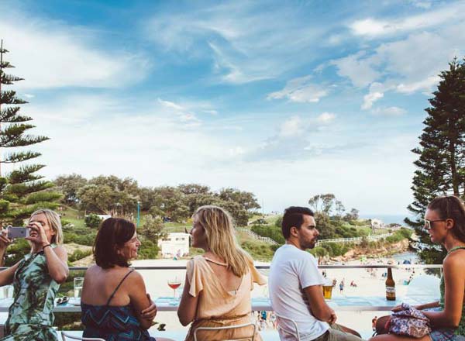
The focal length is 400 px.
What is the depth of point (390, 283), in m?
2.89
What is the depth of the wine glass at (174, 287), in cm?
270.7
